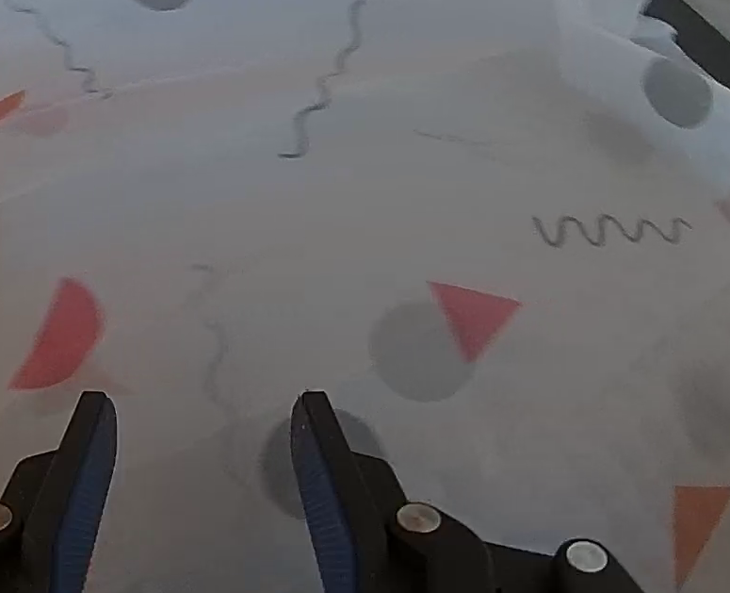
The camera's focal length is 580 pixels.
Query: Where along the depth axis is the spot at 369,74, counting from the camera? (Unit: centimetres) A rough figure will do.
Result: It's about 21 centimetres away.
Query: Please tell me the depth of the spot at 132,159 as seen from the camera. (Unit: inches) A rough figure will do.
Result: That's 7 inches.
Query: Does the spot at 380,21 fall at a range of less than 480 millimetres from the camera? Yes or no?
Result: Yes.
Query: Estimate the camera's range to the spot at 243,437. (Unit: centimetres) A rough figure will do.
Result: The spot at 243,437 sits about 14 centimetres away.
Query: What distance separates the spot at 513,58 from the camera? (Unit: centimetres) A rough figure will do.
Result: Maybe 23 centimetres.
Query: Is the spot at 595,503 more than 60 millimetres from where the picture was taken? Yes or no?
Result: Yes.
